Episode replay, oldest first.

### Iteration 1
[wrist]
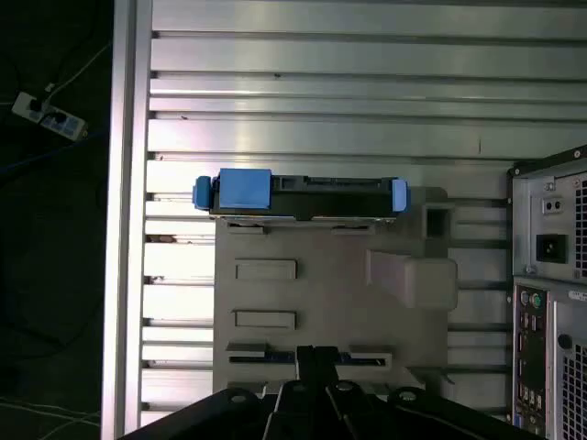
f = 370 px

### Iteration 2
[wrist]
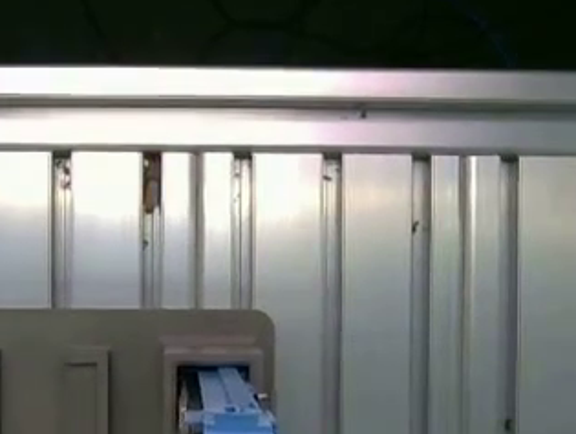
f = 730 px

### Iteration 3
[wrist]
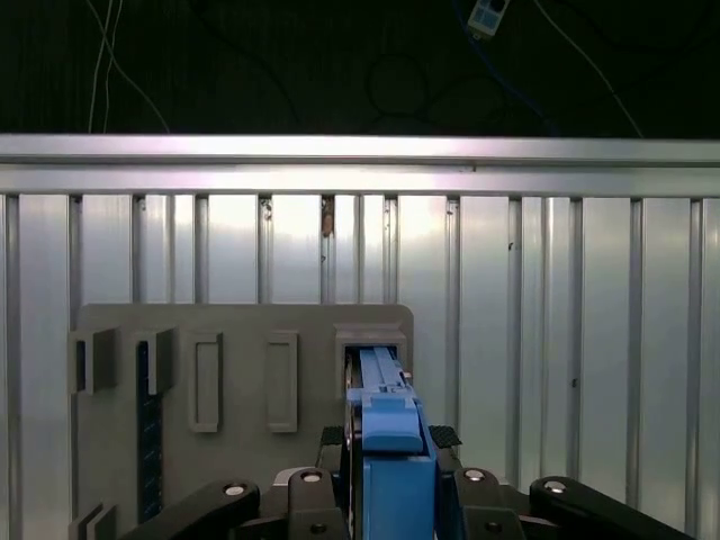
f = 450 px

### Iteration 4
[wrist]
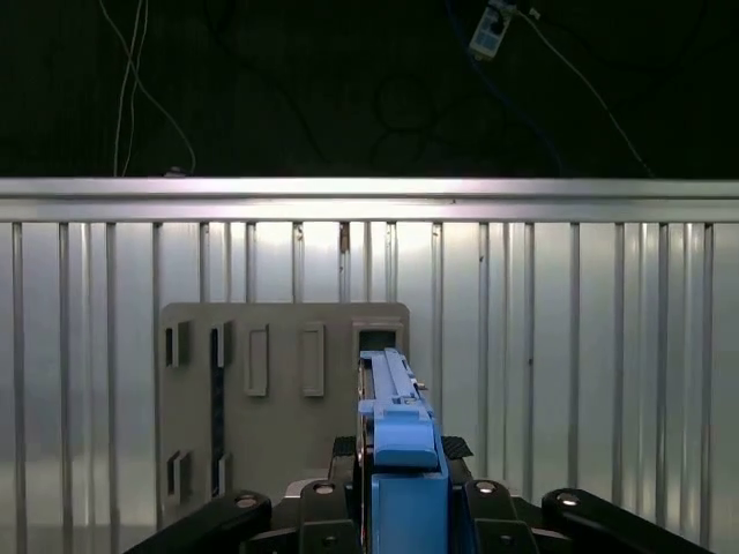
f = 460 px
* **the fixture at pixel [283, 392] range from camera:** 384 mm.
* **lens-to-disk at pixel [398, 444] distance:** 126 mm.
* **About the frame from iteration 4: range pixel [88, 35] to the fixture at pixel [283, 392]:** 1315 mm.
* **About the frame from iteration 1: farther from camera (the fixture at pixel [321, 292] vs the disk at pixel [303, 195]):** The fixture.
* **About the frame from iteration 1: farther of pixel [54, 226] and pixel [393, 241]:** Pixel [54, 226].
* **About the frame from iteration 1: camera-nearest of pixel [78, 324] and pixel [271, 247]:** Pixel [271, 247].
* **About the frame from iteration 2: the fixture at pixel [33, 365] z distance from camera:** 296 mm.
